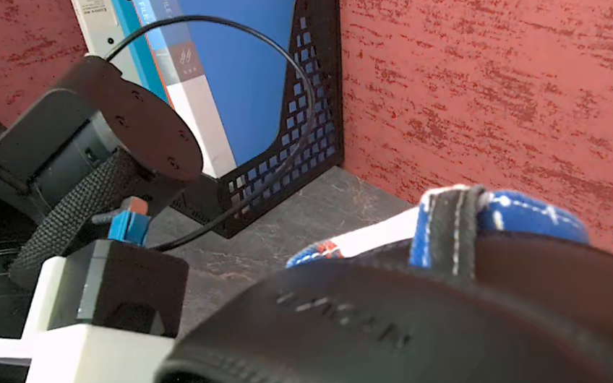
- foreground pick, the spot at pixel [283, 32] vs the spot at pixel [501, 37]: The spot at pixel [501, 37]
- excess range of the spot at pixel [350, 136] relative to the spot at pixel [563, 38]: 33.8 centimeters
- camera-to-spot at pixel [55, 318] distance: 16.0 centimeters
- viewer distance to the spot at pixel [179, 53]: 62.8 centimeters
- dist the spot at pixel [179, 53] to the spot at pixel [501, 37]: 38.6 centimeters
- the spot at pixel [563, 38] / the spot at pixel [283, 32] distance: 38.3 centimeters
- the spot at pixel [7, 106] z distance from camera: 75.0 centimeters
